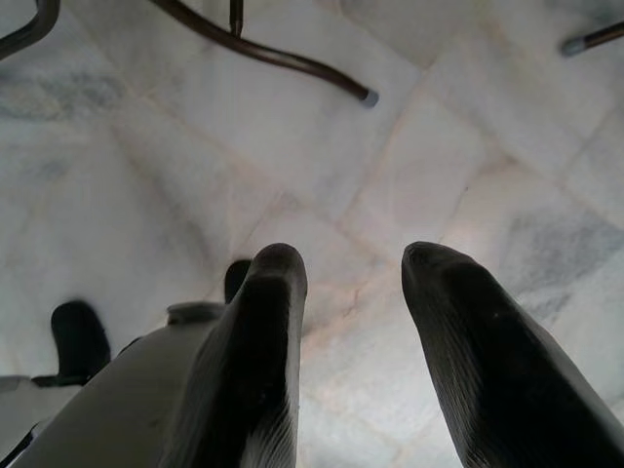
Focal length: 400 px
Q1. How far away from the viewer does the floor at (146,146) sit? Measure in cm.
A1. 64.2 centimetres.

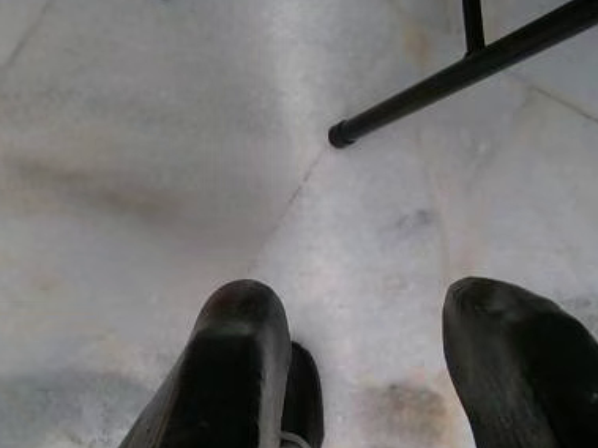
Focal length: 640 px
Q2. How far away from the viewer does the pale marble floor at (79,156) sit? Measure in cm.
A2. 65.7 centimetres.

